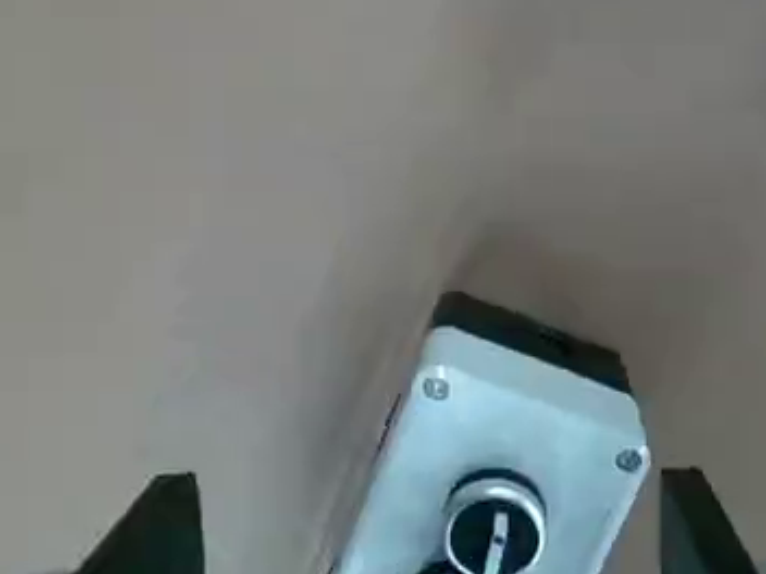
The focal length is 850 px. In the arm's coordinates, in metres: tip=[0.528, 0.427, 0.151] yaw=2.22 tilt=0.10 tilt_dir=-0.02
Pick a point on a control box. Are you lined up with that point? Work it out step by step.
Control box: at (512, 464)
Where the gripper would land: (485, 266)
Error right in the image ≈ 0.011 m
Error up in the image ≈ -0.037 m
Image right, in the arm's axes = (cos(yaw), sin(yaw)) = (cos(2.22), sin(2.22)) = (-0.605, 0.797)
Image up, in the arm's axes = (-sin(yaw), cos(yaw)) = (-0.797, -0.605)
Move = error right · image right + error up · image up = 0.011 · (-0.605, 0.797) + (-0.037) · (-0.797, -0.605) = (0.023, 0.031) m
New position = tip + move = (0.528, 0.427) + (0.023, 0.031) = (0.551, 0.458) m
Distance to move = √(0.023² + 0.031²) = 0.039 m
Lined up (within 0.02 m)? 0.039 ≥ 0.02, so no
